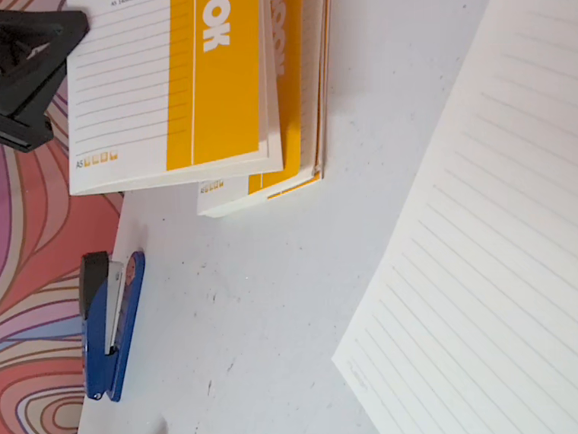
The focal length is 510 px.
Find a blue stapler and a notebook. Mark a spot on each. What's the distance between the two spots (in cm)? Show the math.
Blue stapler: at (107, 281), depth ≈ 53.7 cm
Notebook: at (173, 94), depth ≈ 31.5 cm
Offset in the image plane ≈ 17.7 cm
Depth offset = 53.7 - 31.5 = 22.2 cm
Straight-line distance = √(offset in the image plane² + depth offset²) = √(17.7² + 22.2²) = 28.4 cm
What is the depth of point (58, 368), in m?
0.703
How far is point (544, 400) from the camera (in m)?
0.179
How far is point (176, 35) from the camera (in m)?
0.320
